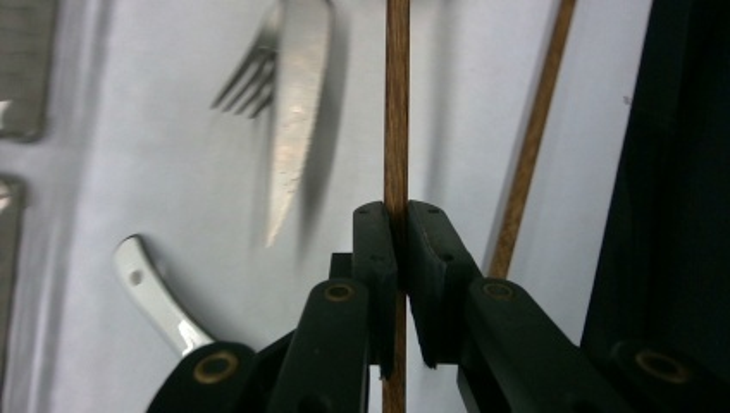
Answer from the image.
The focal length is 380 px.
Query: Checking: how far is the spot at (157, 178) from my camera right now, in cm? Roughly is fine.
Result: Approximately 17 centimetres.
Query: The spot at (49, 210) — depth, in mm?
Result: Somewhere near 173 millimetres.
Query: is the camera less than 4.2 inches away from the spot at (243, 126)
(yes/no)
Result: No.
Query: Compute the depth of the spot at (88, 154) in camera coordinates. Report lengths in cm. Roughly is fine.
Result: I'd say 17 centimetres.
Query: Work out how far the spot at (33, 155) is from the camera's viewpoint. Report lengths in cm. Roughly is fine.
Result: 17 centimetres, roughly.
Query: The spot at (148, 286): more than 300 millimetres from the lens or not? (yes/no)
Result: No.
